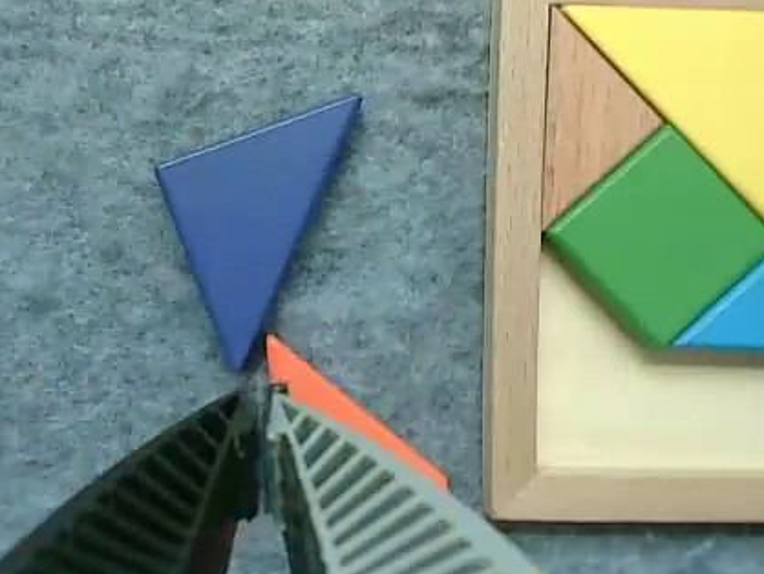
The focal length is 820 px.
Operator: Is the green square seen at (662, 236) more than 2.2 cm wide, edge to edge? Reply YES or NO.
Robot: YES.
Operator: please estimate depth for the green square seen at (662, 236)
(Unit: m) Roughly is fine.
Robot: Estimated at 0.17 m.
